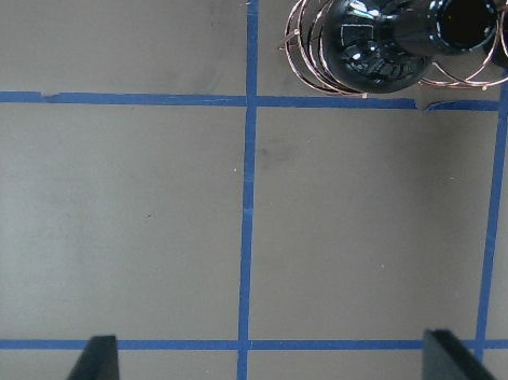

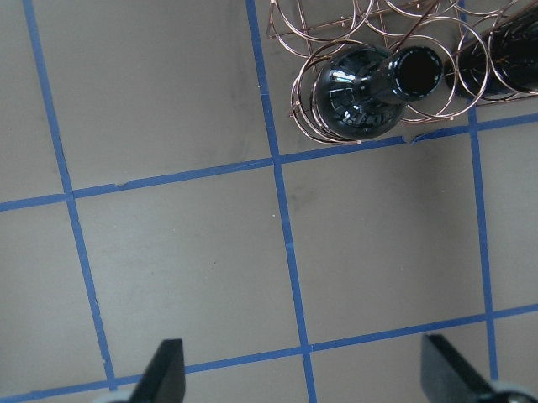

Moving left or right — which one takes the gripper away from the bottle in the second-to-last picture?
left
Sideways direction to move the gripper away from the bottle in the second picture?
left
